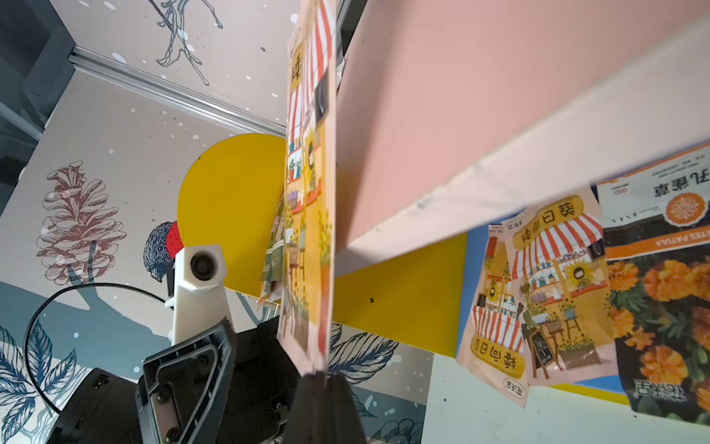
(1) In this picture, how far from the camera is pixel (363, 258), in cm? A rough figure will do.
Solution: Approx. 10 cm
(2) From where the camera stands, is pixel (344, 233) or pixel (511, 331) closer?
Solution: Pixel (344, 233)
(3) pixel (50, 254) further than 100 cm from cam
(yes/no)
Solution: No
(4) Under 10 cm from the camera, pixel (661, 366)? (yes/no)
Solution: No
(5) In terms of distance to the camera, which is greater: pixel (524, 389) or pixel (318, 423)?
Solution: Pixel (524, 389)
